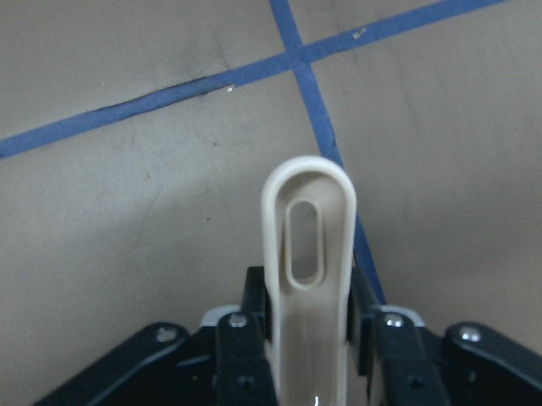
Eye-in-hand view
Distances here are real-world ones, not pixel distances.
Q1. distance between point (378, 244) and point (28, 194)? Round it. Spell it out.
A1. nineteen centimetres

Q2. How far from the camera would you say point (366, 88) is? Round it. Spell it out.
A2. twenty-one centimetres

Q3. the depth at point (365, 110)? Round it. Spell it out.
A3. twenty-one centimetres

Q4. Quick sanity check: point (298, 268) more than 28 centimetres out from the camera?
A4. no

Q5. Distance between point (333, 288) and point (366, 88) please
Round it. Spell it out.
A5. eleven centimetres

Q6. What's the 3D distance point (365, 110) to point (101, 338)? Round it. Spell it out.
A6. nineteen centimetres

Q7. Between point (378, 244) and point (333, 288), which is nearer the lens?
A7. point (333, 288)

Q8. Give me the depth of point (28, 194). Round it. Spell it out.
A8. twenty-one centimetres

